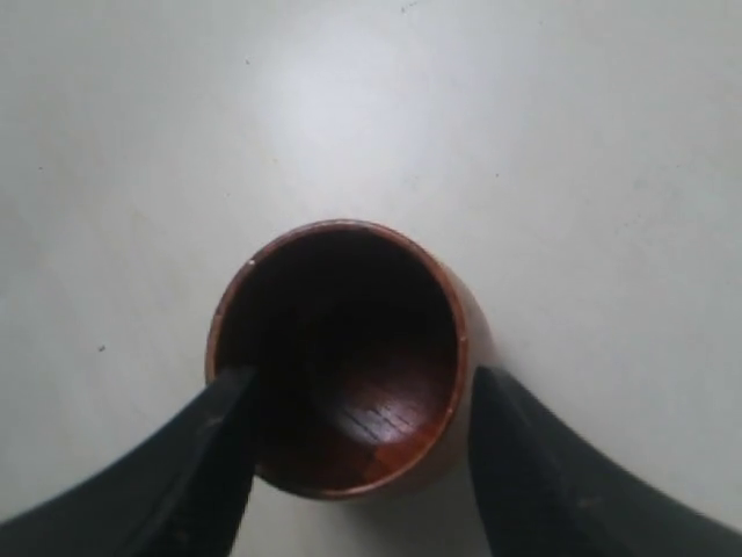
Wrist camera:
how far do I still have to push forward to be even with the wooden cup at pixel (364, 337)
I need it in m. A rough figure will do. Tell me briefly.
0.09 m ahead.
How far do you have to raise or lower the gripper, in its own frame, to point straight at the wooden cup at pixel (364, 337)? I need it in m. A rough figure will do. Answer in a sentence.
You'd move 0.03 m down.
